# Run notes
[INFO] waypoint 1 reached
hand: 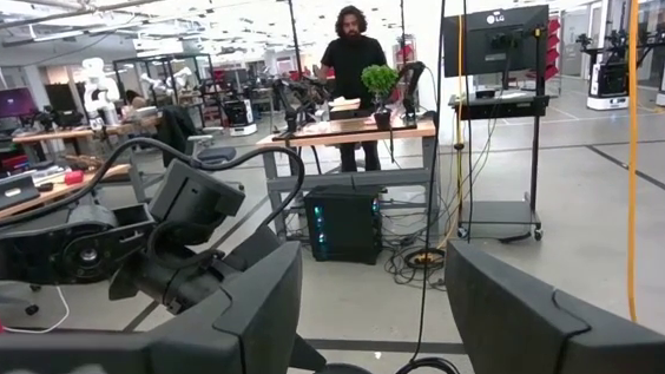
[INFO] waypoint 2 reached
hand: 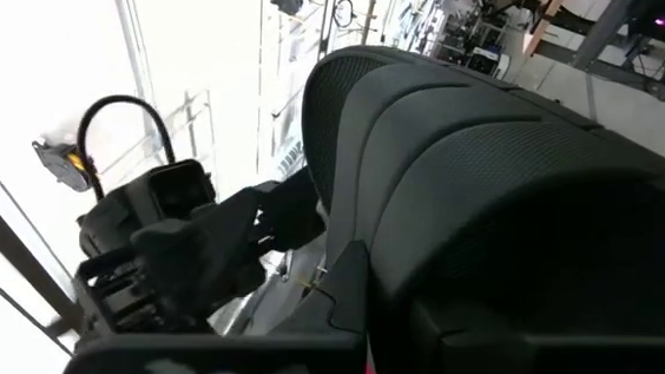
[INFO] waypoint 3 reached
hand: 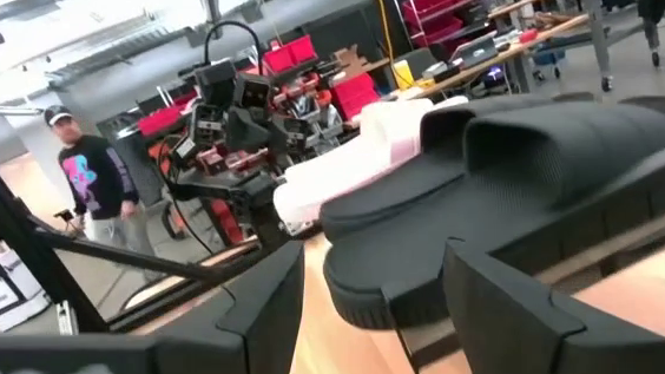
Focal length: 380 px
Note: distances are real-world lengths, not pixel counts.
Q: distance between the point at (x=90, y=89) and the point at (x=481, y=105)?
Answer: about 18.8 feet
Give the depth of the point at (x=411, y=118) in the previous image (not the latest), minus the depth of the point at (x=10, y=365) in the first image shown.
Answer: 0.2 feet
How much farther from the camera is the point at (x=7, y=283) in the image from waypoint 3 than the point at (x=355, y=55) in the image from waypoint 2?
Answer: 12.7 feet
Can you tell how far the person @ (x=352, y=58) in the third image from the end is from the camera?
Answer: about 9.2 feet
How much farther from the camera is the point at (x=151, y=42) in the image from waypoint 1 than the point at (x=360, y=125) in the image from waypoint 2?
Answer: 17.5 feet
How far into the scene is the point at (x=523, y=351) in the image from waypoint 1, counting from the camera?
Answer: about 0.2 feet
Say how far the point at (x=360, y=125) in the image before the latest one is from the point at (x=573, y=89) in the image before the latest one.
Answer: about 13.2 feet
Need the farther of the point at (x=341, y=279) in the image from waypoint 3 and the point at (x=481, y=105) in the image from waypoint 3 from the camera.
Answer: the point at (x=481, y=105) in the image from waypoint 3
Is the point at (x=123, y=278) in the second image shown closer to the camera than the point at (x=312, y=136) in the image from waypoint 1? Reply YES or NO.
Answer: YES
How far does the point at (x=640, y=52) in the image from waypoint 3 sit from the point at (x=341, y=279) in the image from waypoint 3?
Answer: about 14.7 feet
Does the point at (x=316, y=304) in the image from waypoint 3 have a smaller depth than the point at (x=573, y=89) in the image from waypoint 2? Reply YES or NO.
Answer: YES
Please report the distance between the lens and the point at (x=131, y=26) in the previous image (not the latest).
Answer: about 7.9 feet
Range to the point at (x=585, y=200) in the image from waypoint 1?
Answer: about 10.3 feet
